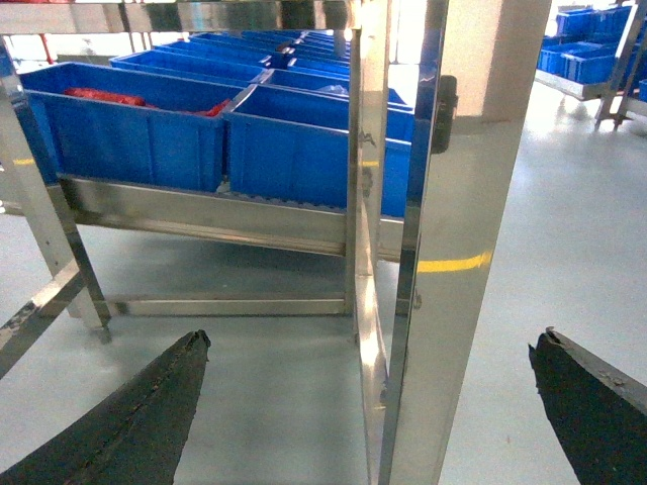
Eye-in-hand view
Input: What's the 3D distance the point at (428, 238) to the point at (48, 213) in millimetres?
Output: About 780 millimeters apart.
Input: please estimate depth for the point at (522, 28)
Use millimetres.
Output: Roughly 149 millimeters from the viewpoint.
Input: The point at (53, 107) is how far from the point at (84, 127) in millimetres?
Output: About 61 millimeters.
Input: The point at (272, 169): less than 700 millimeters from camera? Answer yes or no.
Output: No
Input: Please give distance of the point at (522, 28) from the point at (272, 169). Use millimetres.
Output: It comes to 747 millimeters.
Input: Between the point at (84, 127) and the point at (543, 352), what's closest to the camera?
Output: Should be the point at (543, 352).
